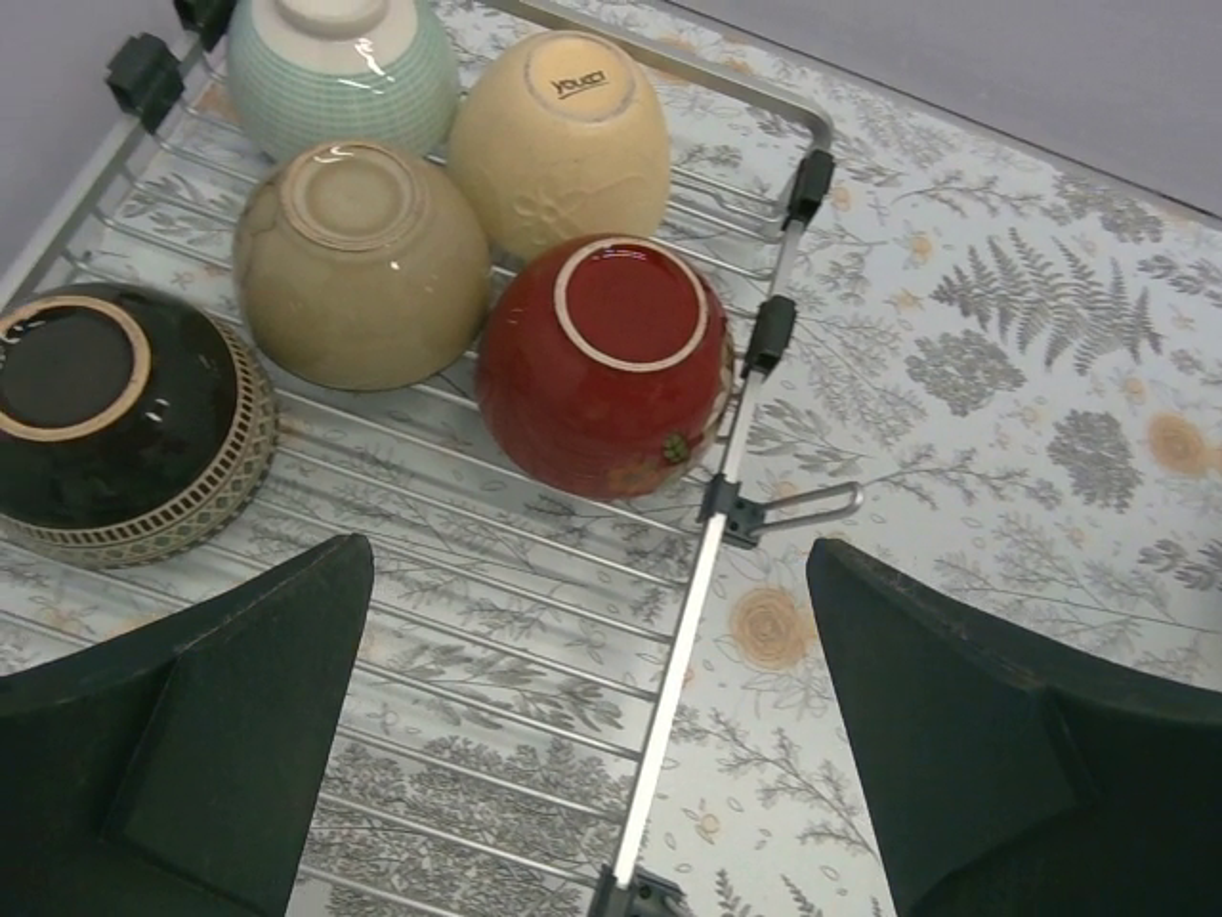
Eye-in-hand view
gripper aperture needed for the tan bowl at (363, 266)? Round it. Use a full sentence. Side to side, the width of the tan bowl at (363, 266) is about 10 cm.
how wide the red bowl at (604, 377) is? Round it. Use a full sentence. The real-world width of the red bowl at (604, 377) is close to 10 cm.
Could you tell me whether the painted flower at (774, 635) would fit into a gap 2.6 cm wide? no
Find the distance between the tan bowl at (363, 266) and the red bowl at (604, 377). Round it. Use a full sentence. The tan bowl at (363, 266) and the red bowl at (604, 377) are 10 cm apart.
